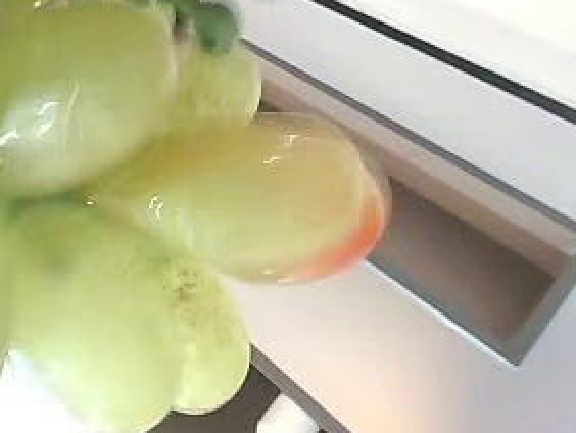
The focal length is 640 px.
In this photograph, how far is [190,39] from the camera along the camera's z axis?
0.314ft

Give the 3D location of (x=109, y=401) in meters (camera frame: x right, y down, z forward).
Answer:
(-0.024, 0.025, 0.087)

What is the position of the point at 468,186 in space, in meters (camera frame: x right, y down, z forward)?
(0.343, -0.064, 1.400)

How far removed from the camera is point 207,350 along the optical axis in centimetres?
9.3

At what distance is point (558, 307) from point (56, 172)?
1.295m

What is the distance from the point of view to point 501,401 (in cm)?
120.7

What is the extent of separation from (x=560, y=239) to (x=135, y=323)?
135.2 cm

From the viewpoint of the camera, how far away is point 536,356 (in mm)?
1238

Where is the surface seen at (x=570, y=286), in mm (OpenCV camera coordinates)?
(474, 114, 1302)

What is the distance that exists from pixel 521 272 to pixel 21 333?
1.301 meters

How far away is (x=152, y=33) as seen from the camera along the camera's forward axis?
0.292 feet

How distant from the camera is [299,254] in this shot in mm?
92

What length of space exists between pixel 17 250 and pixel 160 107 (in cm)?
3.1

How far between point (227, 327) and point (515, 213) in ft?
4.412

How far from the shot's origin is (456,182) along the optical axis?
4.601 feet

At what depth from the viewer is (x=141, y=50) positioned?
0.288 feet

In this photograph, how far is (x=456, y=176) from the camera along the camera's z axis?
141.0 centimetres

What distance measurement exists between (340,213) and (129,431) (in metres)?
0.041
